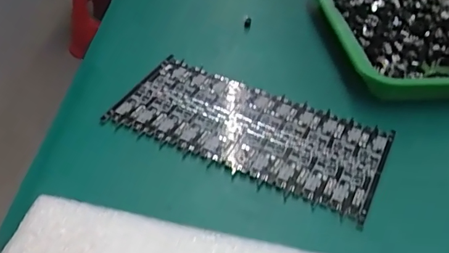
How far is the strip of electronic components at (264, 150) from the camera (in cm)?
29.4
